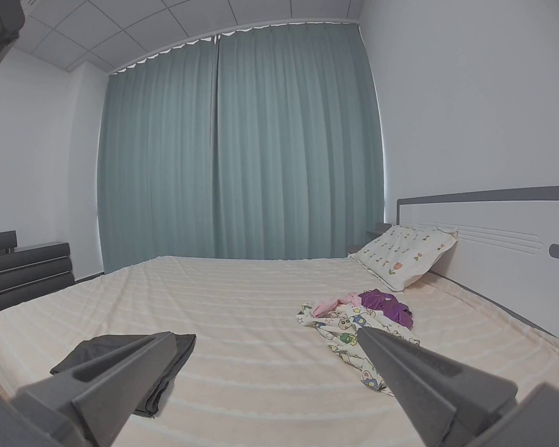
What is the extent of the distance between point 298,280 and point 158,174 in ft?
6.062

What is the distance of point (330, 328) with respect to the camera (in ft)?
1.740

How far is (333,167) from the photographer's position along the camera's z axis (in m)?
1.794

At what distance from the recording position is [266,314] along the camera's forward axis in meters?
0.683

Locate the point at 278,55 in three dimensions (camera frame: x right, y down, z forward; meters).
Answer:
(0.024, -1.787, 1.768)

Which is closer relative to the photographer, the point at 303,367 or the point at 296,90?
the point at 303,367

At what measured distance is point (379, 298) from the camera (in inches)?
23.61

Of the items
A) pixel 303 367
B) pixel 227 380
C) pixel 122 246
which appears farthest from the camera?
pixel 122 246

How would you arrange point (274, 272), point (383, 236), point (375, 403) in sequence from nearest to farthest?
1. point (375, 403)
2. point (274, 272)
3. point (383, 236)

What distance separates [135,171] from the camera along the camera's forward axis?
1917 millimetres

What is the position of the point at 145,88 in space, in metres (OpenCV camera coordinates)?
(-1.599, -1.691, 1.858)

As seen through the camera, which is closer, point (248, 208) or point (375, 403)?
point (375, 403)

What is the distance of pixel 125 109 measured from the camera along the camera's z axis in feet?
6.185

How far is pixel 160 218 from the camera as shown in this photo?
1.930m

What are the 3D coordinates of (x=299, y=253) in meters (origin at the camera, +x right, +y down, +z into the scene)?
(0.193, 0.276, 1.856)

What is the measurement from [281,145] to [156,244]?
1680mm

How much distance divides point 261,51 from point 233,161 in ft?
4.277

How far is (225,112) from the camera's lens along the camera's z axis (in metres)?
1.825

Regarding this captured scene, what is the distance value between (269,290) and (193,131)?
5.873ft

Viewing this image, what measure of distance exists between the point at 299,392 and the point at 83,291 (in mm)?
1096

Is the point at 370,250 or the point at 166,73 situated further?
the point at 166,73

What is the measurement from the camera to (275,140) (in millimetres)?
1809

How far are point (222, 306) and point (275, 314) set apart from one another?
217 millimetres
